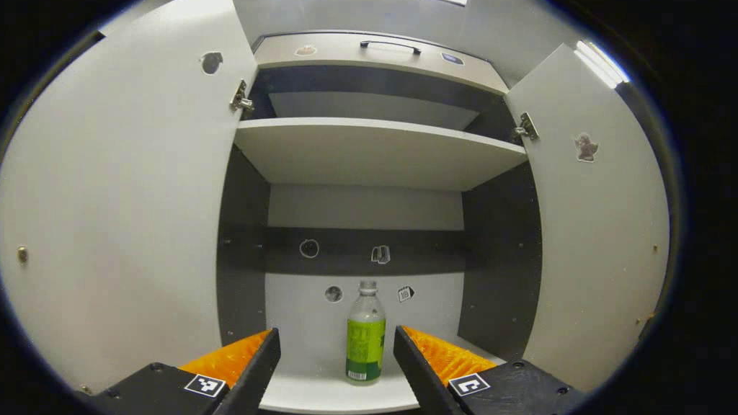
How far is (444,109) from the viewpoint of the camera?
0.440 metres

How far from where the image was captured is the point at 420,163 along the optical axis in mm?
398

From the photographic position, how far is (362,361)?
28.8 cm

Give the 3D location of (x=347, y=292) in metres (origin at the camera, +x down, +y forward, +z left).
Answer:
(0.199, 0.450, 0.043)

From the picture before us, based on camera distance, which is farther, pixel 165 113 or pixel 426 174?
pixel 426 174

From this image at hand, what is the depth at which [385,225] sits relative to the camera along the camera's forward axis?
49.9cm

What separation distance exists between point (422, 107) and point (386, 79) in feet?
0.384

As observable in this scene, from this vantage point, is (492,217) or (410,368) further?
(492,217)

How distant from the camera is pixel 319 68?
309 mm

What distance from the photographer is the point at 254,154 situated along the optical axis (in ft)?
1.077

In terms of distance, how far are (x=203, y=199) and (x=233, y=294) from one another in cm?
17.6

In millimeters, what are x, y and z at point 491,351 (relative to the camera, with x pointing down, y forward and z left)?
(309, 328, -259)

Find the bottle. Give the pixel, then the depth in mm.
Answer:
[365, 341], 293 mm

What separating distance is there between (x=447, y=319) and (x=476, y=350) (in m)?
0.124

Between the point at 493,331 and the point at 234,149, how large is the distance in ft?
1.893

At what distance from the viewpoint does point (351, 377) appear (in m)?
0.286

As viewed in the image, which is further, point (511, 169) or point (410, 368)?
point (511, 169)

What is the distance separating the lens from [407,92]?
386 millimetres

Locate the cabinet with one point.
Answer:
[382,150]
